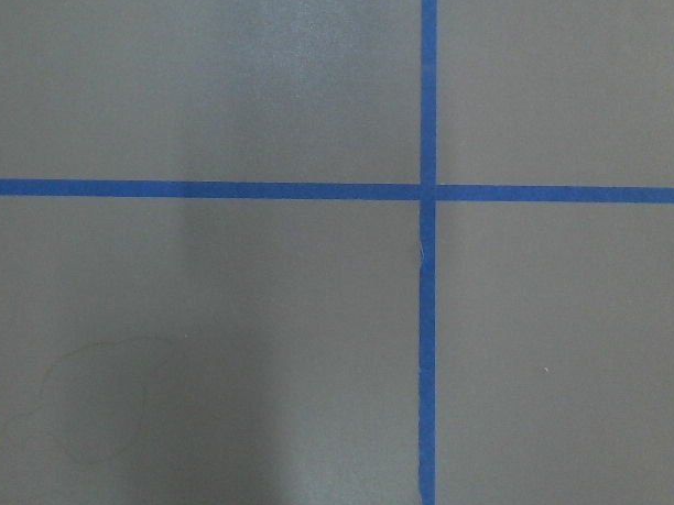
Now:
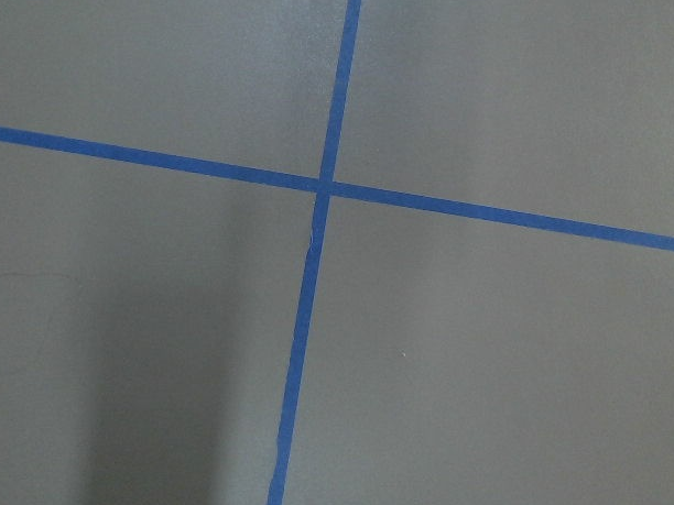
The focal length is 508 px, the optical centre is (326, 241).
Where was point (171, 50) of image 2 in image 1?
[231, 61]
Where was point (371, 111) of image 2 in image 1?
[467, 98]
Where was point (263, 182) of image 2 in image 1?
[359, 197]
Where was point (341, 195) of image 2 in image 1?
[448, 198]
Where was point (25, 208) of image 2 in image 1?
[99, 267]
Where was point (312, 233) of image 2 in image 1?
[422, 247]
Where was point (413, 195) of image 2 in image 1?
[529, 187]
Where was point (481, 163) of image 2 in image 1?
[600, 138]
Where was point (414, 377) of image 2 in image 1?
[560, 393]
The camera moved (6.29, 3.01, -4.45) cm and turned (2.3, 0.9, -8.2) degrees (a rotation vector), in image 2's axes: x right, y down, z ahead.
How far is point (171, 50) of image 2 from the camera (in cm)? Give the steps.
In image 1: (231, 61)
Lens distortion: small
Without the rotation = (231, 61) rotated by (-2.3, -0.9, 8.2) degrees = (249, 71)
Shift in x = 249 - 171 = 78 px
Pixels from centre = 249 - 326 = -77 px
Depth = (focal length * move right - pixels from centre * move ahead) / shift = (508 * 6.29 - (-77) * (-4.45)) / 78 = (3195.32 - 342.65) / 78 = 2852.67 / 78 = 36.6 cm
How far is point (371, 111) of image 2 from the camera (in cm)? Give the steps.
In image 1: (467, 98)
Lens distortion: small
Without the rotation = (467, 98) rotated by (-2.3, -0.9, 8.2) degrees = (474, 141)
Shift in x = 474 - 371 = 103 px
Pixels from centre = 474 - 326 = 148 px
Depth = (focal length * move right - pixels from centre * move ahead) / shift = (508 * 6.29 - 148 * (-4.45)) / 103 = (3195.32 - (-658.6)) / 103 = 3853.92 / 103 = 37.4 cm
